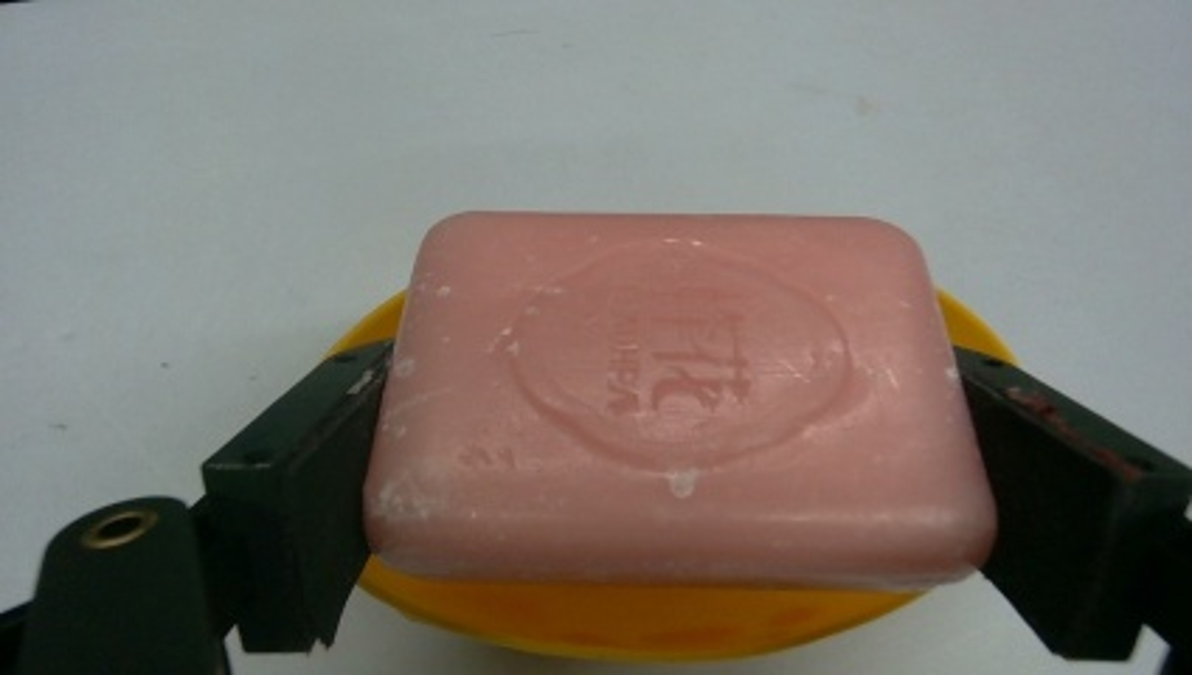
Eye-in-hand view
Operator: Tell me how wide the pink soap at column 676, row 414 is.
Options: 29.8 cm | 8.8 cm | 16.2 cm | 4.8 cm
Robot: 4.8 cm
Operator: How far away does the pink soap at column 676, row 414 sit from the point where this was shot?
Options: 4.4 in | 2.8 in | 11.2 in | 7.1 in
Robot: 2.8 in
